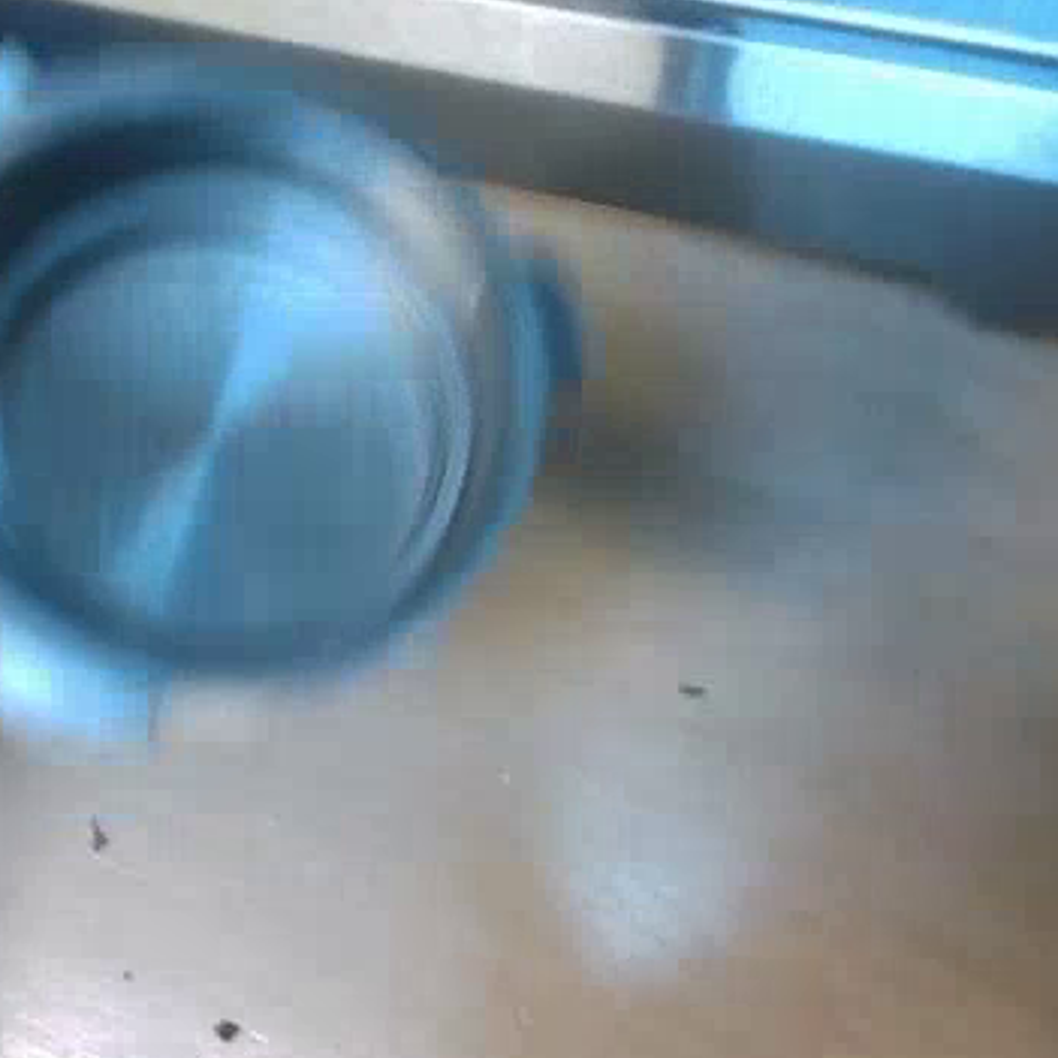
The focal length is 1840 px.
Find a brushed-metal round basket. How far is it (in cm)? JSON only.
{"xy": [194, 393], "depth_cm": 18.0}
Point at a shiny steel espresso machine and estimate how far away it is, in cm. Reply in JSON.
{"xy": [691, 76], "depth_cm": 24.9}
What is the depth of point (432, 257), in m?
0.174
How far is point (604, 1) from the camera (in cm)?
25.0
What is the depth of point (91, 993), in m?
0.307
